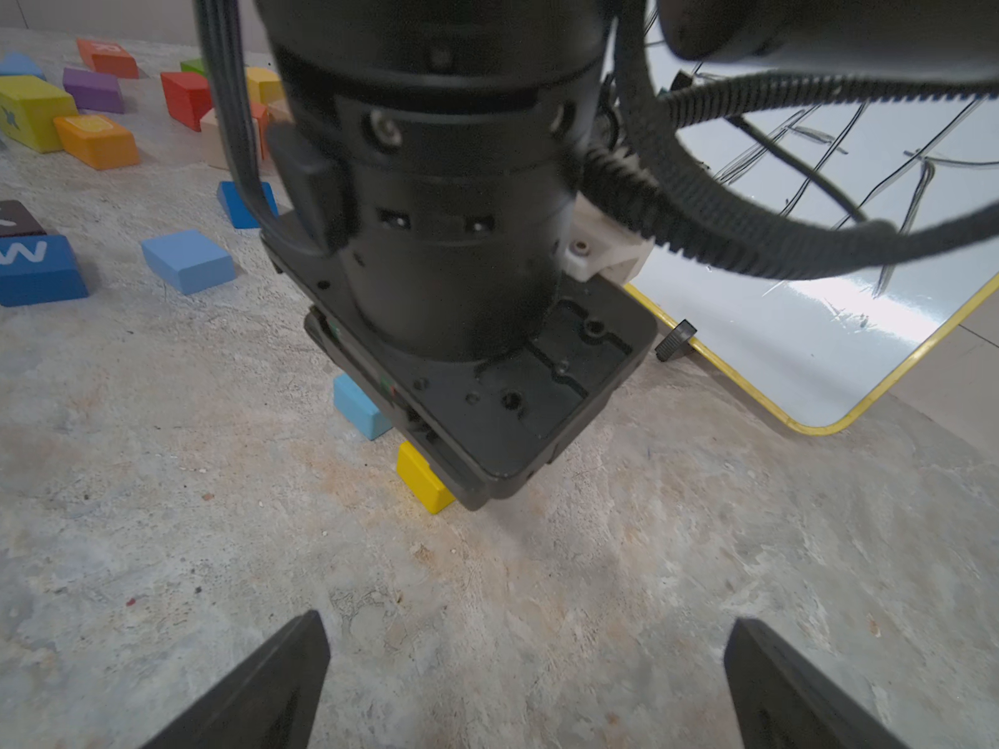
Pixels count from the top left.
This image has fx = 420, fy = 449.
1. How far left/right must the TCP travel to sit in line with the blue block located at (186, 258)? Round it.
19 cm left.
2. How far ahead of your fingertips is the blue block located at (186, 258), counting only the way the gripper faces? Round it.
18 cm.
